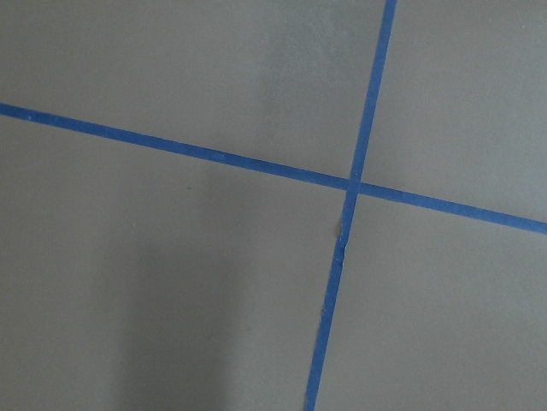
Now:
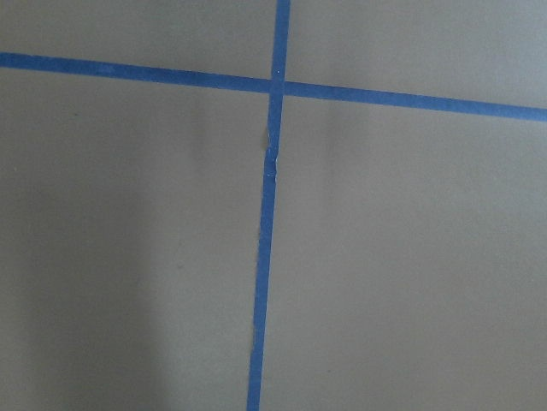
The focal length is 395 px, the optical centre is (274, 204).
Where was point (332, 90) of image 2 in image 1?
[401, 194]
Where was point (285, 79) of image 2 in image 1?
[362, 180]
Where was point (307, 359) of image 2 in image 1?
out of view
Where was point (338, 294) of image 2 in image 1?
[388, 380]
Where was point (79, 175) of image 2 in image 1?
[181, 236]
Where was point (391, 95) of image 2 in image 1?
[453, 205]
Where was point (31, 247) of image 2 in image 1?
[130, 291]
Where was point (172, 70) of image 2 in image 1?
[270, 163]
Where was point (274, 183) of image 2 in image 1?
[341, 267]
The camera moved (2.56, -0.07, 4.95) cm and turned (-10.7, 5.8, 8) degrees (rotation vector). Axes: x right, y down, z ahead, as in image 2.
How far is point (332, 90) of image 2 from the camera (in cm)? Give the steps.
Match in image 1: (401, 194)
Lens distortion: small
Without the rotation = (401, 194) rotated by (10.7, -5.8, -8) degrees = (353, 105)
Disparity in x = 353 - 332 = 21 px
Pixels from centre = 353 - 274 = 79 px
Depth = (focal length × move right - pixels from centre × move ahead) / disparity = (395 × 2.56 - 79 × 4.95) / 21 = (1011.2 - 391.05) / 21 = 620.15 / 21 = 29.5 cm
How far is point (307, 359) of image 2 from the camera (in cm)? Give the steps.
Match in image 1: out of view, so can't triangulate
Depth by eye ≈ 32.4 cm
